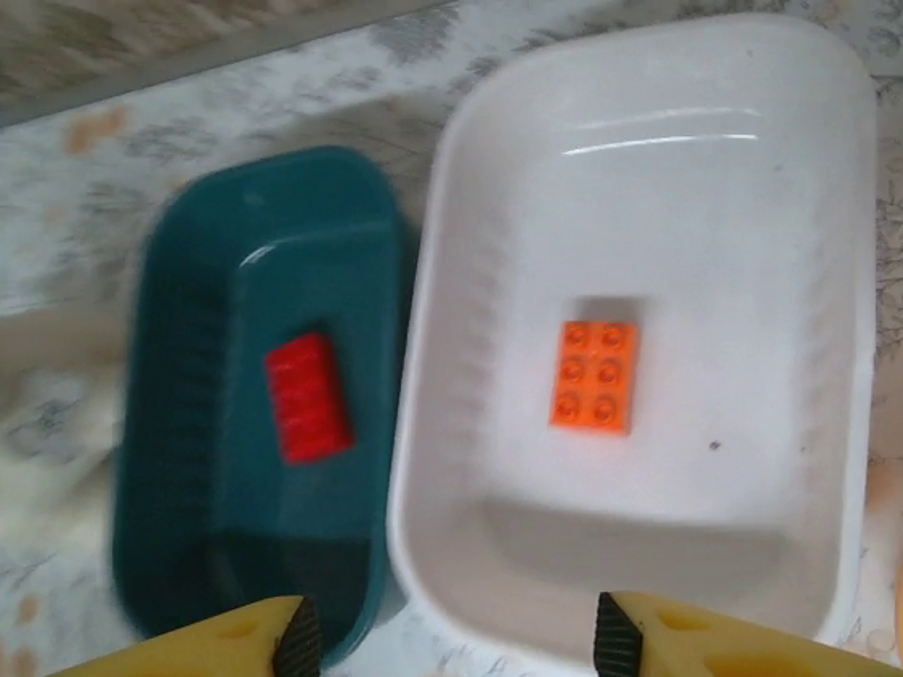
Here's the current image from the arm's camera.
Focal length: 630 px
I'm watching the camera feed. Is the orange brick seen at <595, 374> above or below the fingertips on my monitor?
above
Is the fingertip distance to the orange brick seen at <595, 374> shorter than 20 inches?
yes
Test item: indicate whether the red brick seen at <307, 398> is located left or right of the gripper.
left
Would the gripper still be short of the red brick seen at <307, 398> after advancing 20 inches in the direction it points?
no
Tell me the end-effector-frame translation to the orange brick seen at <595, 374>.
2.5 inches to the right, then 1.6 inches down, then 7.1 inches forward
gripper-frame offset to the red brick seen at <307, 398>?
3.0 inches to the left, then 3.0 inches down, then 9.1 inches forward
